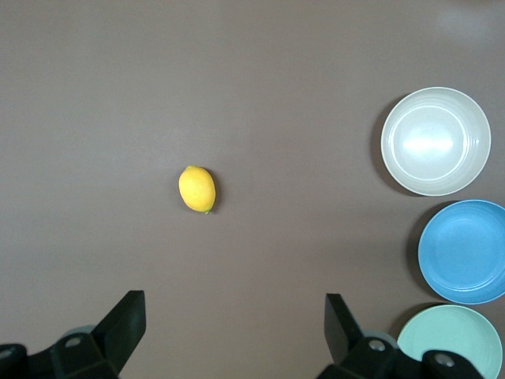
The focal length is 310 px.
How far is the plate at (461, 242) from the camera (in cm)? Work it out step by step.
Physical span ≈ 19.4 cm
Opposite edges: (461, 201), (461, 303)
Span in the image = 303 − 201 = 102 px
Depth = focal length × physical span / span in the image = 310 × 19.4 / 102 = 59.0 cm
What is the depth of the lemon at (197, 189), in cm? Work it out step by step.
Physical span ≈ 8.0 cm
Opposite edges: (197, 166), (197, 211)
Span in the image = 211 − 166 = 45 px
Depth = focal length × physical span / span in the image = 310 × 8.0 / 45 = 55.1 cm
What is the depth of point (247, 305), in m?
0.607
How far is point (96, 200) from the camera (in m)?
0.604
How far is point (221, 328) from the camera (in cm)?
61.1
